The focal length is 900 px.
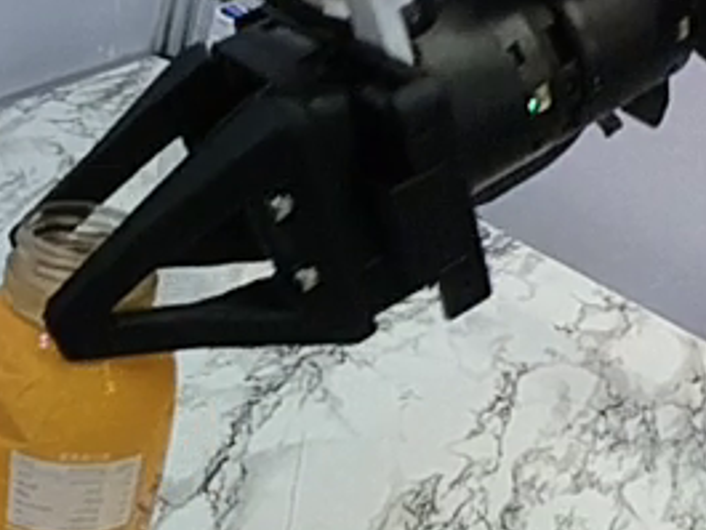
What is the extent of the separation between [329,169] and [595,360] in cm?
51.5

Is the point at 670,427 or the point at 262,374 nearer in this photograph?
the point at 262,374

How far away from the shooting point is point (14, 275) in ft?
0.71

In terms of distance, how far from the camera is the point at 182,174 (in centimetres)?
20.6

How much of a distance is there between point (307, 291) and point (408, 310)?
0.45 metres

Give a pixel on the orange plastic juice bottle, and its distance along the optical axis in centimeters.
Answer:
(62, 448), 22.2 centimeters

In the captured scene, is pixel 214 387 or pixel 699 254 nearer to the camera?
pixel 214 387

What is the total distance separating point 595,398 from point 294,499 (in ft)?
0.83

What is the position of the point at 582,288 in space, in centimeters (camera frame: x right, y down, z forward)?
(19.5, 2.3, 75.3)

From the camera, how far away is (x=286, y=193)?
0.673 ft

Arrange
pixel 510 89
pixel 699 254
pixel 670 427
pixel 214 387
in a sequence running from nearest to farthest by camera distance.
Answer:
1. pixel 510 89
2. pixel 214 387
3. pixel 670 427
4. pixel 699 254

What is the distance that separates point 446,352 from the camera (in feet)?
2.08

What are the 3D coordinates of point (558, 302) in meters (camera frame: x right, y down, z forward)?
(0.167, 0.032, 0.724)

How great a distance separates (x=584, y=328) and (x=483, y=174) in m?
0.50

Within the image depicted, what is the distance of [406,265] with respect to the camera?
0.22 metres

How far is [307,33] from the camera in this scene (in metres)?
0.22

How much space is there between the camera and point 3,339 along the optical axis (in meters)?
0.22

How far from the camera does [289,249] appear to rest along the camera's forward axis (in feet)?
0.70
